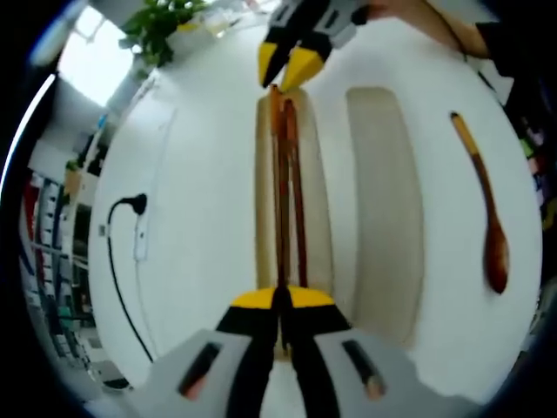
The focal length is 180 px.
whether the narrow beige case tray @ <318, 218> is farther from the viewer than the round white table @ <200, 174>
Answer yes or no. No.
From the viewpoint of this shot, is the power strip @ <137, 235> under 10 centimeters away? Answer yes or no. No.
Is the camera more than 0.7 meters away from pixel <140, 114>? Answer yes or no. No.
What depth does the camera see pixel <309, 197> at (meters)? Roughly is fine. 0.14 meters.
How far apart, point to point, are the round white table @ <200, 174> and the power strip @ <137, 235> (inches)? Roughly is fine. 7 inches.
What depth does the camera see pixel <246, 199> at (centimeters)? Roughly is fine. 17 centimeters.
